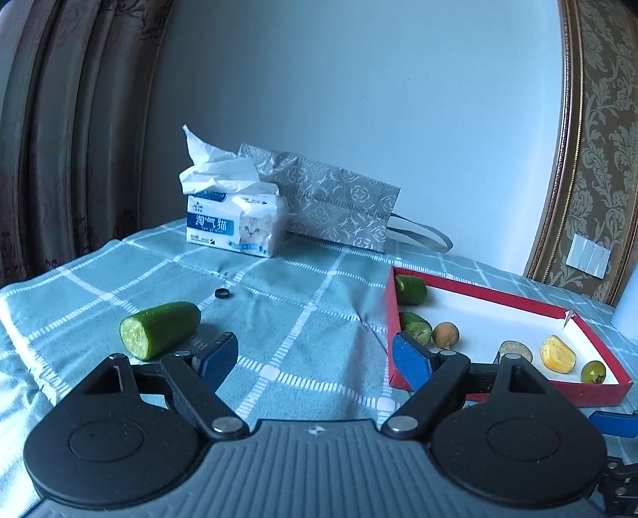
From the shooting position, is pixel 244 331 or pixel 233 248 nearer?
pixel 244 331

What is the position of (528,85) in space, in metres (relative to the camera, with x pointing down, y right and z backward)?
(-0.503, 0.590, -0.555)

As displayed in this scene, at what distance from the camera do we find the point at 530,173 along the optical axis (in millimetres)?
641

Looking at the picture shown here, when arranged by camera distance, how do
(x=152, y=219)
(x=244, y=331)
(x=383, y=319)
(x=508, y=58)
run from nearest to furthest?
(x=244, y=331), (x=383, y=319), (x=508, y=58), (x=152, y=219)

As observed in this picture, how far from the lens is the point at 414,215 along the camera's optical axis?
76.6cm

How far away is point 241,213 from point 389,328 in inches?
9.39

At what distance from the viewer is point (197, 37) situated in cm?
71.4

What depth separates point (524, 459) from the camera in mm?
41

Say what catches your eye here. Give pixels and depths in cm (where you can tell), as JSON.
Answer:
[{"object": "small black ring", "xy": [222, 293]}, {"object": "tissue pack", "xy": [235, 224], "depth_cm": 38.6}, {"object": "red tray", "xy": [479, 292], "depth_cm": 36.3}, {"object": "grey gift bag", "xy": [339, 207], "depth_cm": 50.5}]

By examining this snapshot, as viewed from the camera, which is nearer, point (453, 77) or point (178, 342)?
point (178, 342)

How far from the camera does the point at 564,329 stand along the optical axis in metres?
0.338

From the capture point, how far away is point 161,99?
80.2 centimetres

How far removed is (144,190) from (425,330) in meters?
1.026

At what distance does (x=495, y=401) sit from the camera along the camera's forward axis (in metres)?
0.063

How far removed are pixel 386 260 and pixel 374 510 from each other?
46.2cm

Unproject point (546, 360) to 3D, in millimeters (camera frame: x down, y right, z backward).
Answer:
(108, 263, -253)

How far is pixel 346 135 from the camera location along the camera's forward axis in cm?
74.3

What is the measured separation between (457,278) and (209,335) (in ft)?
1.334
